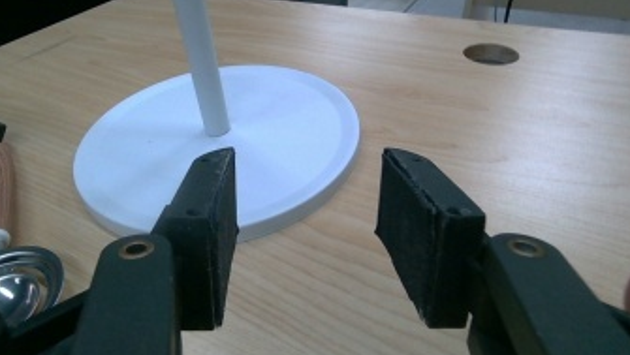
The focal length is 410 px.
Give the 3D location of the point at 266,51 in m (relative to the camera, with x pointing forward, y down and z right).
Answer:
(0.427, -0.134, -0.052)

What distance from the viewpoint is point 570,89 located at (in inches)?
13.65

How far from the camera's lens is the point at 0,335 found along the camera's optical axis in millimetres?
52

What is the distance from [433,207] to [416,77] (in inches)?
12.36

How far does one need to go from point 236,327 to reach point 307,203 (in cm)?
8.2

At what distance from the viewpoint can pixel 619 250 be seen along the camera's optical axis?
22.2cm

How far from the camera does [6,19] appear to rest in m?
0.989

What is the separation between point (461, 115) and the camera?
32.2cm

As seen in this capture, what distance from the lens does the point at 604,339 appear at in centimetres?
5.5

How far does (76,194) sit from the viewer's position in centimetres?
26.6

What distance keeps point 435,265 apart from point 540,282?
0.019m

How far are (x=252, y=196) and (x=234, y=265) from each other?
0.149 ft

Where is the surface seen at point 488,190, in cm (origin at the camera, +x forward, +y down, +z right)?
(25.8, 0.8, 10.5)

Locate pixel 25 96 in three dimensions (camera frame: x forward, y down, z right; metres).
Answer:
(0.377, -0.079, -0.284)

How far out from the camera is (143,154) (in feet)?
0.925

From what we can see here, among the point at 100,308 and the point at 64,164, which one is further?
the point at 64,164

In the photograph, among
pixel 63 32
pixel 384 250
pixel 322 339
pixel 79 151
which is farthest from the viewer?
pixel 63 32

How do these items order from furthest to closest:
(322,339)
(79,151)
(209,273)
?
(79,151), (322,339), (209,273)

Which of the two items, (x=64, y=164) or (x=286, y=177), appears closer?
(x=286, y=177)

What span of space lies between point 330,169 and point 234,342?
12.0 centimetres

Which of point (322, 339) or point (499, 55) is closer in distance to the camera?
point (322, 339)

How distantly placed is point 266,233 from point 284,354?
71 millimetres

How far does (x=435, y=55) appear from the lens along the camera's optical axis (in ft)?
1.326
